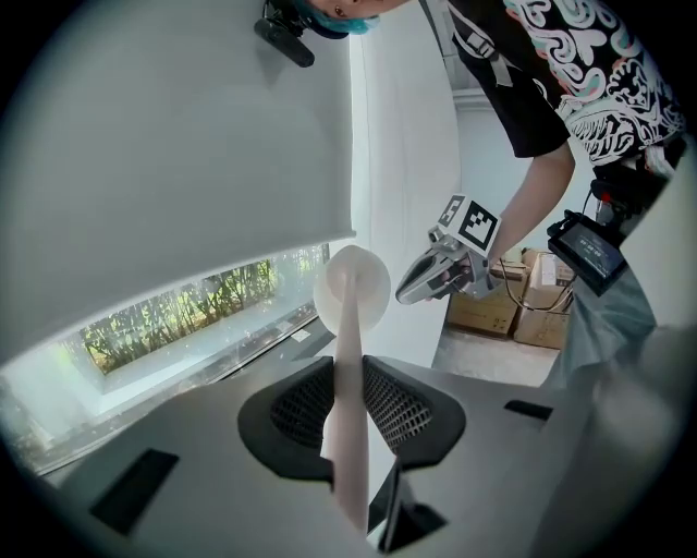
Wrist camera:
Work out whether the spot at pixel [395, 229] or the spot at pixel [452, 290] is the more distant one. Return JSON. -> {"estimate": "spot at pixel [395, 229]"}
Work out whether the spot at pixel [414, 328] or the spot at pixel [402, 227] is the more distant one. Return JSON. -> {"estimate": "spot at pixel [414, 328]"}
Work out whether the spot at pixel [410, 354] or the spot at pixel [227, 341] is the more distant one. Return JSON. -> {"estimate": "spot at pixel [410, 354]"}
